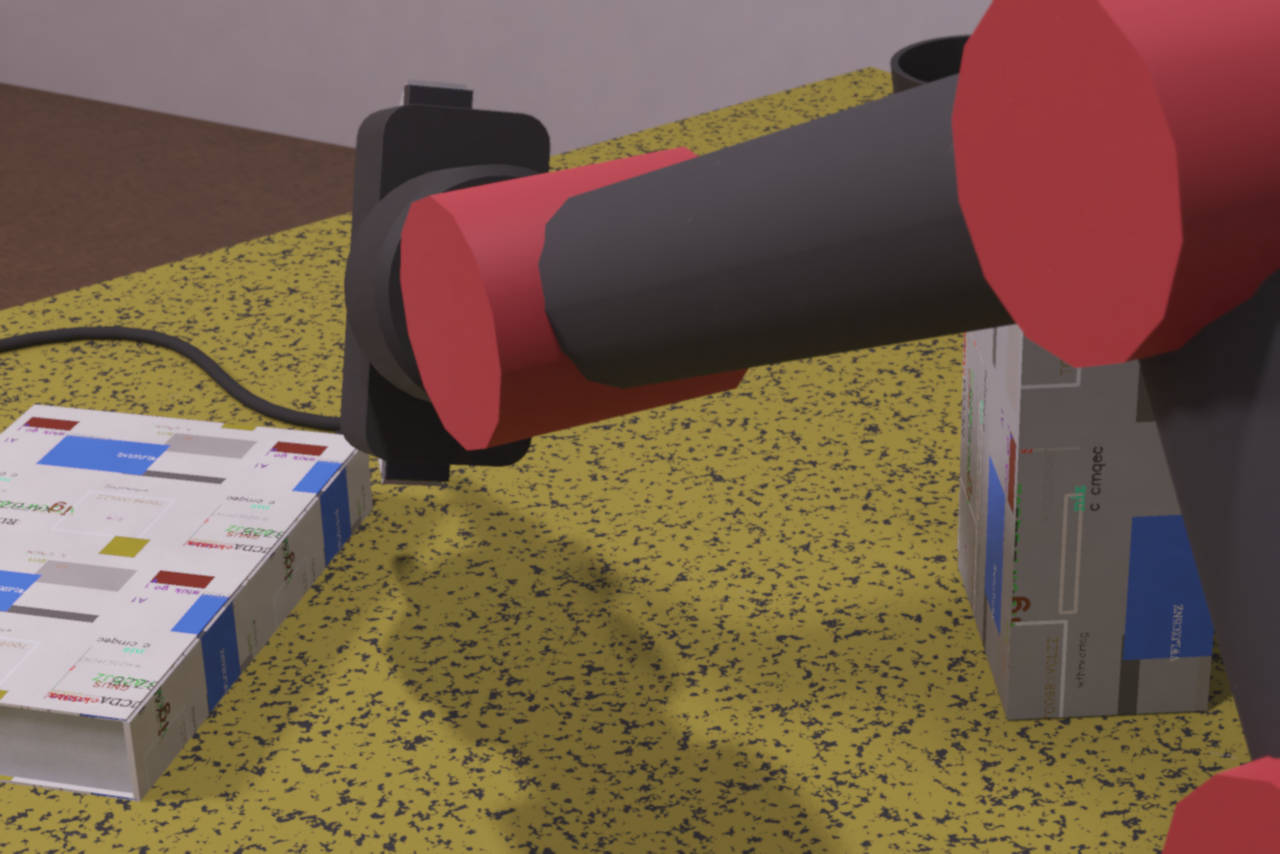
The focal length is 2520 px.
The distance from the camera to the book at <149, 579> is 78.3 cm.
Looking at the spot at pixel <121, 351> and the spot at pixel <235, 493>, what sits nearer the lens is the spot at pixel <235, 493>.
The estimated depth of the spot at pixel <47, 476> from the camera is 85.0 cm.
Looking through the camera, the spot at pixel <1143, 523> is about 72.0 cm away.
